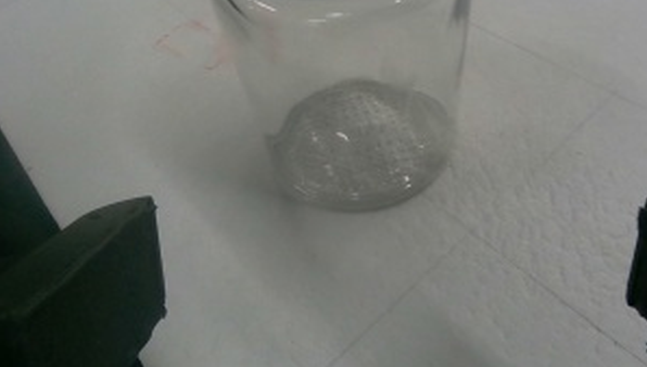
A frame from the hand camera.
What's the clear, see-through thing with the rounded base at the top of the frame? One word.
Glass
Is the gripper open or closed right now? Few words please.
Open, fingers wide apart
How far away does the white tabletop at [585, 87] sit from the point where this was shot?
About 19.3 centimeters.
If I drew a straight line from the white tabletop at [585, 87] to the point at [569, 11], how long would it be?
About 5.4 centimeters.
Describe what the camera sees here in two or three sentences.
A clear, see-through container stands on a white, lightly textured surface marked with thin lines and a faint reddish mark. A greyish, mesh-like rounded shape shows at the container's base. Dark gripper fingers come into view at the left and right edges.
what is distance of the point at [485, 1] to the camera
About 23.9 centimeters.
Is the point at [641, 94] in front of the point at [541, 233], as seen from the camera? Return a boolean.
False
